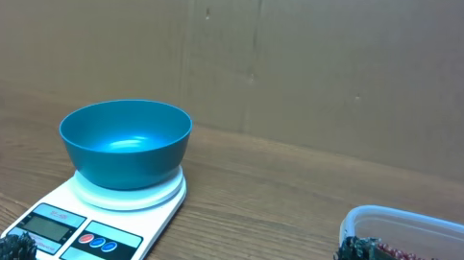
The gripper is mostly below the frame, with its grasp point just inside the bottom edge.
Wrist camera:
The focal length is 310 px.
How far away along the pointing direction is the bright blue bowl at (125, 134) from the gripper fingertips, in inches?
Depth-wise, along the approach, the bright blue bowl at (125, 134) lies in front of the fingers by 14.3 inches.

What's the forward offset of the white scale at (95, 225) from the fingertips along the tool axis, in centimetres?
To be level with the white scale at (95, 225), the gripper must still advance 19.8 centimetres.

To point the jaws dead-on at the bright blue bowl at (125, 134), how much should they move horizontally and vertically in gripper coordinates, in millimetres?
In the tool frame, pointing the fingers straight at the bright blue bowl at (125, 134) calls for a shift of 98 millimetres left and 123 millimetres down.

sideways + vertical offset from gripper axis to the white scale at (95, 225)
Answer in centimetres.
The sideways and vertical offset from the gripper's axis to the white scale at (95, 225) is 10.3 centimetres left and 15.9 centimetres down.

